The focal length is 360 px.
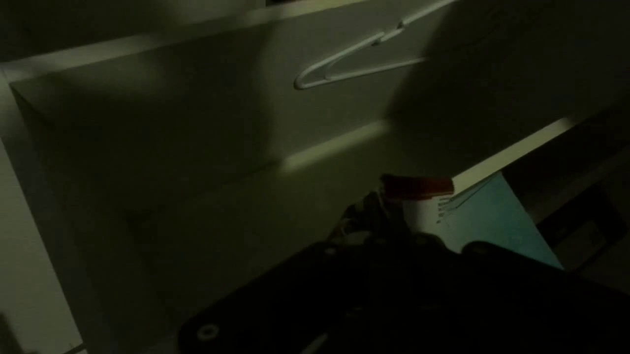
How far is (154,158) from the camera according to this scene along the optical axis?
1.321ft

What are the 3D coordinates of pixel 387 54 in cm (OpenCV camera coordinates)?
(8.7, -15.5, 45.0)

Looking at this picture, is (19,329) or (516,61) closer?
(19,329)

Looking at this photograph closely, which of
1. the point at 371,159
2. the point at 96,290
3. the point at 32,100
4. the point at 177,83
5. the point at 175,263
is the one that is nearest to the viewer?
the point at 96,290

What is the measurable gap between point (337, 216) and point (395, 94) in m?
0.242

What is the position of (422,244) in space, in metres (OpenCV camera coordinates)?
(0.037, 0.023, 0.126)

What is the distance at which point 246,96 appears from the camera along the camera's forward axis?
0.374m

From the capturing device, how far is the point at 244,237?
60.5 cm

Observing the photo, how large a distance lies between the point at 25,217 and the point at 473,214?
2.005ft

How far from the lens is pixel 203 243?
1.918 ft

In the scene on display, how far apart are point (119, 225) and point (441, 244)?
410 millimetres

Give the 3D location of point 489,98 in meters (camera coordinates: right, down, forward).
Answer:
(0.341, -0.160, 0.715)

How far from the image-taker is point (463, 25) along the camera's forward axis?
1.606ft

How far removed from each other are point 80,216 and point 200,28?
0.151 m

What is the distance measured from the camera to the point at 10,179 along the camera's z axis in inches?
21.51

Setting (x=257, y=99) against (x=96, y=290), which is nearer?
(x=96, y=290)

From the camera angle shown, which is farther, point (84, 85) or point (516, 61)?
point (516, 61)

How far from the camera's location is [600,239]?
0.647 meters

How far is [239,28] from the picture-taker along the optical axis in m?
0.270

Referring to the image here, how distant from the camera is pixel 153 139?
361mm

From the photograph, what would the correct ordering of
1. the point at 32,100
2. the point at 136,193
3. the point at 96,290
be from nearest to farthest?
1. the point at 96,290
2. the point at 32,100
3. the point at 136,193

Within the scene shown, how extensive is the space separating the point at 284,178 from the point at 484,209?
1.373 ft

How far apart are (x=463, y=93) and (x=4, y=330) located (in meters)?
0.873
